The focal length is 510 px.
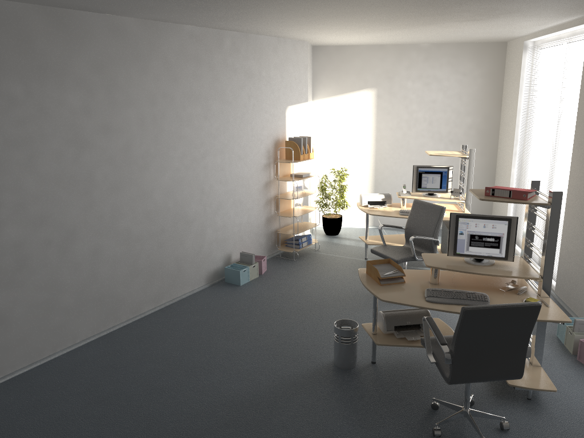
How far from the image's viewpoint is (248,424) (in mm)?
3604

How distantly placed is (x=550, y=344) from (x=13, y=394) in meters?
4.65

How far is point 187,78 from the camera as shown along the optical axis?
18.0ft

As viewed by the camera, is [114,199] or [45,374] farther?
[114,199]

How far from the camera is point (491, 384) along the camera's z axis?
4.06 m

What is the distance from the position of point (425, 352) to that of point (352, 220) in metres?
4.33

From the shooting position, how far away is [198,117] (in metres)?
5.70

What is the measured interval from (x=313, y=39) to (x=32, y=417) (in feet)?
18.5

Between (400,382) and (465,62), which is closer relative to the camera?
(400,382)

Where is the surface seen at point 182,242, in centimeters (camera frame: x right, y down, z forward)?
(-124, 27, 574)

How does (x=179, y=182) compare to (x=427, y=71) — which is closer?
(x=179, y=182)

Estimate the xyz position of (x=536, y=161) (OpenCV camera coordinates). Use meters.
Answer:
(3.20, -0.75, 6.61)

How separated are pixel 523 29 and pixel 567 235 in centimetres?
256

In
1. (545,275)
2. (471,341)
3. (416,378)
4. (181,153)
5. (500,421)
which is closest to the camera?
(471,341)

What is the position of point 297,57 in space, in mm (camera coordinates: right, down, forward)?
(77, -2291, 7165)

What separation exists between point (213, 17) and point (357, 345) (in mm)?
3340

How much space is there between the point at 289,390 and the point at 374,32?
14.6 feet

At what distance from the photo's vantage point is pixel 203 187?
5903 mm

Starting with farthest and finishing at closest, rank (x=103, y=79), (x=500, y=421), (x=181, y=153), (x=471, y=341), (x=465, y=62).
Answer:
(x=465, y=62) > (x=181, y=153) > (x=103, y=79) > (x=500, y=421) > (x=471, y=341)

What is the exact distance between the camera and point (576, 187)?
528 centimetres

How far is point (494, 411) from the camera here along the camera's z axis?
146 inches

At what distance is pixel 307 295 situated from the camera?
5.86m

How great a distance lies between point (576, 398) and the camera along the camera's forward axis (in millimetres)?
3859
